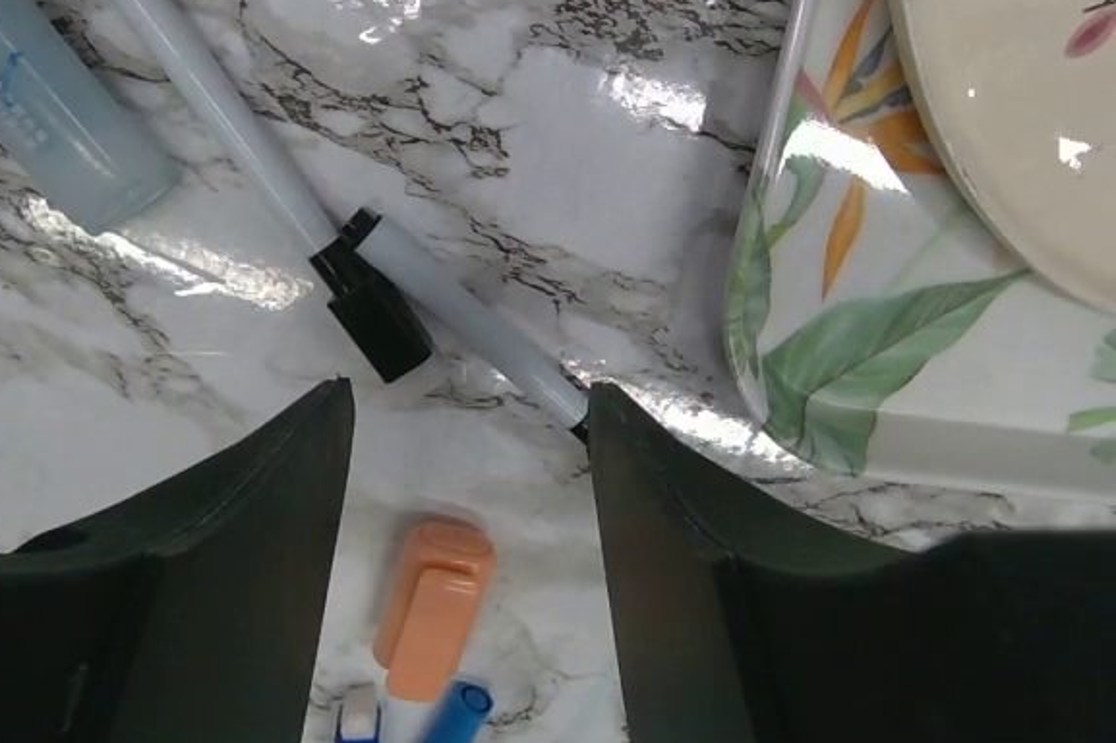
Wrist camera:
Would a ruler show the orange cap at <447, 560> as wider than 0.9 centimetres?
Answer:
Yes.
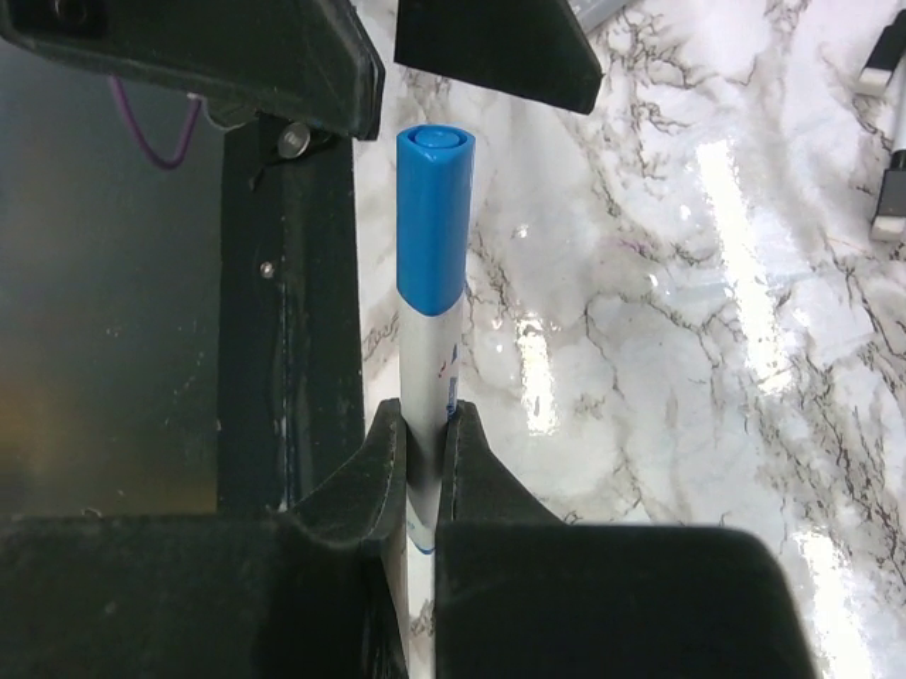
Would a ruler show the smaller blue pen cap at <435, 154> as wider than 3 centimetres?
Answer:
No.
